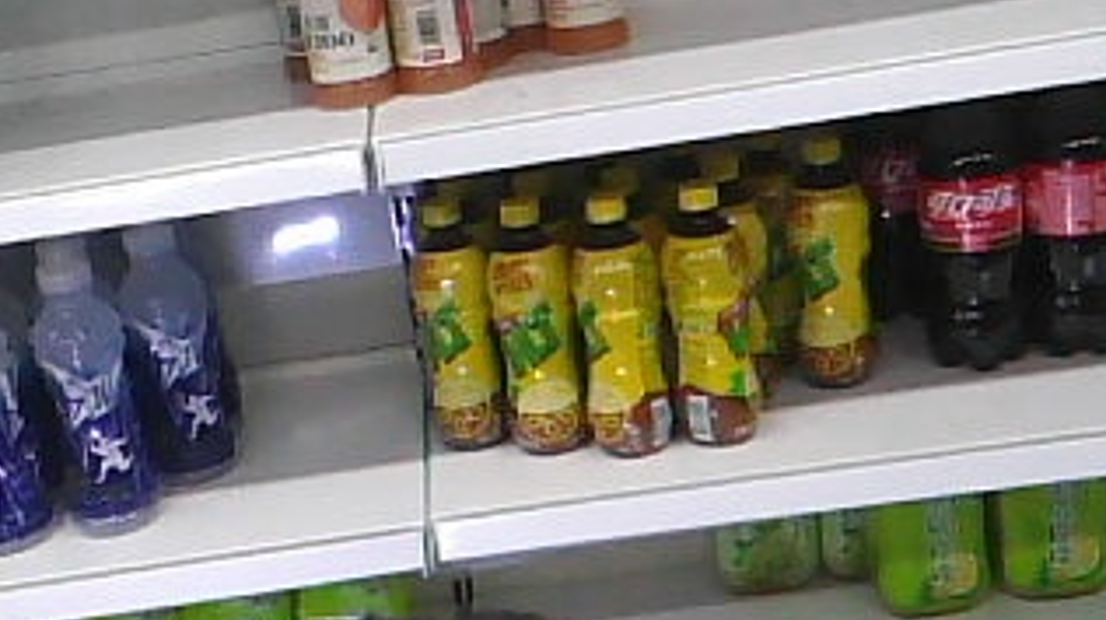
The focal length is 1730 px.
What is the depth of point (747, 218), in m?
1.31
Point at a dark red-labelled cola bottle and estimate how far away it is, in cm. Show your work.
Location: (971, 152)
Opposite edges: (922, 237), (1020, 235)
Size in pixels = √((1020 - 922)² + (237 - 235)²) = 98 px
Actual size ≈ 7.3 cm
Depth = focal length · actual size / size in pixels = 1730 · 7.3 / 98 = 128.9 cm
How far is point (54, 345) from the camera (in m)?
1.31
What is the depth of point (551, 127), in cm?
117.9
